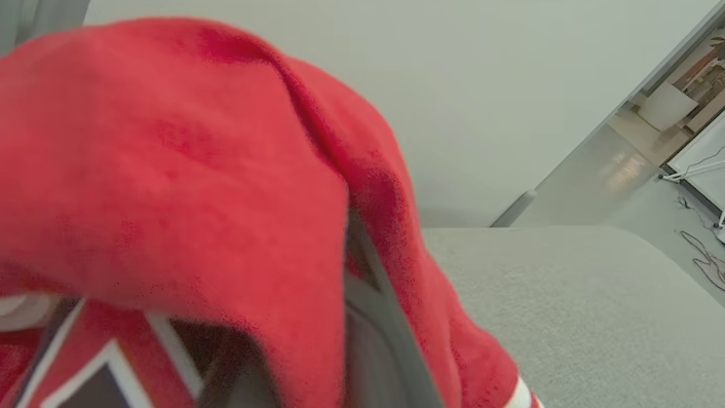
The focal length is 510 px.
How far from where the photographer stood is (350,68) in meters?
0.603

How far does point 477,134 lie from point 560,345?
0.494 m

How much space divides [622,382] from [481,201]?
0.648 metres

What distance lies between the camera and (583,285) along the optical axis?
21.34 inches

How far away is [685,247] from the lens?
2.754 m

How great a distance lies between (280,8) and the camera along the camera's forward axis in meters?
0.494

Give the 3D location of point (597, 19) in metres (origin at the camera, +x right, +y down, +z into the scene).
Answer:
(0.352, -0.279, 0.781)

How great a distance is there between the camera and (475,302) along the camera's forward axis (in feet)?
1.324

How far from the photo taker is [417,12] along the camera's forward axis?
1.938 ft

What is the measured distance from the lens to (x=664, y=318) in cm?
59.8

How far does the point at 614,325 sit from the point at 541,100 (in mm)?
479

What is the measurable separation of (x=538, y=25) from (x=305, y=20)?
37.0 centimetres

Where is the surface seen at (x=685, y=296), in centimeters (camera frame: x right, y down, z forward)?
(41.1, 11.7, 69.4)

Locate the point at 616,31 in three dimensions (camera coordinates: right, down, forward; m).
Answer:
(0.406, -0.277, 0.835)

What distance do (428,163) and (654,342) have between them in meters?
0.417

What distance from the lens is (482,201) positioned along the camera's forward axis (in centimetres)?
106.5

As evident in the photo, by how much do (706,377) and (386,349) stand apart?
597mm

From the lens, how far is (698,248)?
2860 millimetres
